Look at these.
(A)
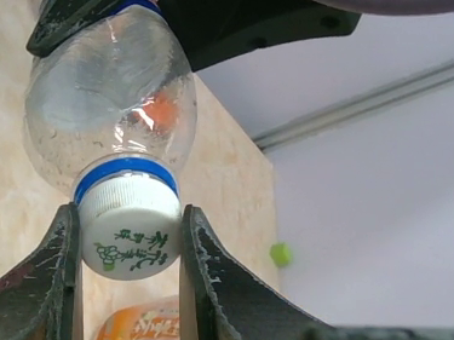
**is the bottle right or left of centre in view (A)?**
left

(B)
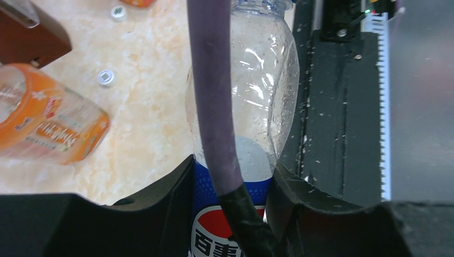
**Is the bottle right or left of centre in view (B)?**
left

